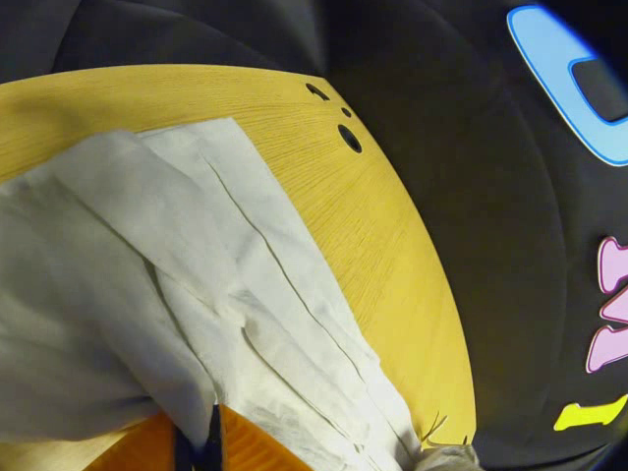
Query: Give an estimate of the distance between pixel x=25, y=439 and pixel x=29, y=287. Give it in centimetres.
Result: 7.7 cm
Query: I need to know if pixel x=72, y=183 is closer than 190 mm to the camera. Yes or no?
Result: yes
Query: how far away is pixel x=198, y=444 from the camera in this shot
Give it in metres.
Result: Maybe 0.084 m.
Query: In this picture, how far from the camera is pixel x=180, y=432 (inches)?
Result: Looks like 3.4 in.
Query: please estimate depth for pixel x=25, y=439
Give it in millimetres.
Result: The depth is 58 mm.
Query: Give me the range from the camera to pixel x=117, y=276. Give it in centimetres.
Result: About 11.8 cm from the camera.
